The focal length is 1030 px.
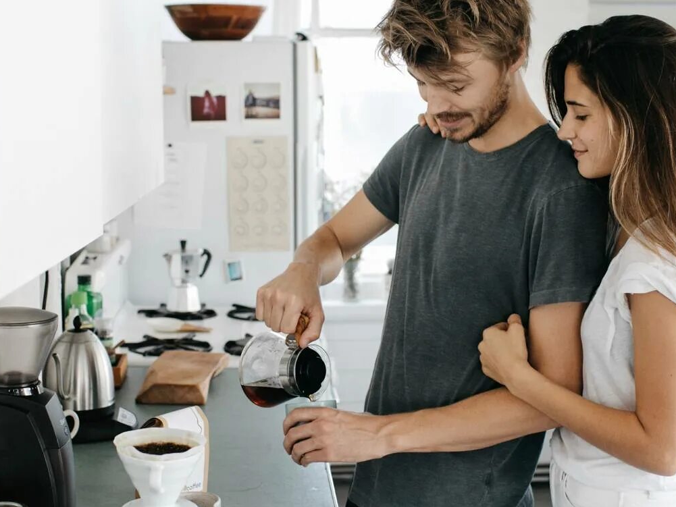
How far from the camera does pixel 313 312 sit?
185 centimetres

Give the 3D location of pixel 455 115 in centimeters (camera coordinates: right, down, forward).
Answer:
(19, -22, 165)

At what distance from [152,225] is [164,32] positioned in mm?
1268

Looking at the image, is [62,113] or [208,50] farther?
[208,50]

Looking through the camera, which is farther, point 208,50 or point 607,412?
point 208,50

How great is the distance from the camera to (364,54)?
527cm

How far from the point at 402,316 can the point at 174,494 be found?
0.53 meters

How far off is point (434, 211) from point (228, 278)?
8.50 ft

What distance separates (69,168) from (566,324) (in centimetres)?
76

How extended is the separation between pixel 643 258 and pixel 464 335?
0.36m

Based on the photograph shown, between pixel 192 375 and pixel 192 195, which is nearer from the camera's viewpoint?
pixel 192 375

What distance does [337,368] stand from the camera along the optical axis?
4.86 m

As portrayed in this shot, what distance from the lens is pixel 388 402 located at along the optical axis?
1819 millimetres

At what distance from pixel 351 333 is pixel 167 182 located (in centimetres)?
120

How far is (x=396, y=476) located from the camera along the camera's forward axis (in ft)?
5.83

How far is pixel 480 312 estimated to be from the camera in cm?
170

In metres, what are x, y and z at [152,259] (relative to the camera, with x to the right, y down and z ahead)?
(-0.77, 0.02, 4.30)

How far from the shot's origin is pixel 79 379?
2.26 m

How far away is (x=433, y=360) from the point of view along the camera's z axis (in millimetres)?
1743

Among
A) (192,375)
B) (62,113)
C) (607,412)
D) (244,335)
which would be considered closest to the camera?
(62,113)

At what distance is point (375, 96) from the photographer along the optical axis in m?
5.27

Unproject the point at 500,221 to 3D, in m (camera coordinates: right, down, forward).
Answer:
(0.26, -0.05, 1.66)

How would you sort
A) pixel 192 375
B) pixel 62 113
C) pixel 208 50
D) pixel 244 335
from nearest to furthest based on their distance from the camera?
pixel 62 113
pixel 192 375
pixel 244 335
pixel 208 50
